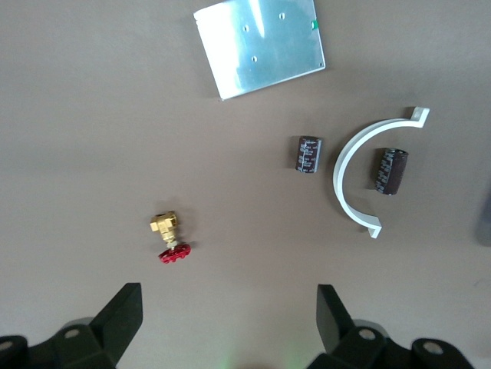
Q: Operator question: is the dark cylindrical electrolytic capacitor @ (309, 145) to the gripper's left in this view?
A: No.
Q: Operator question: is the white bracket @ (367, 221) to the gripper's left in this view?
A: No.
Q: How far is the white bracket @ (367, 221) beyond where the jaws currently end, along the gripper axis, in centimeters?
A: 28.2 cm.
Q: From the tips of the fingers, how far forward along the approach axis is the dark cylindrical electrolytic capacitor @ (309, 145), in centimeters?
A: 24.0 cm.
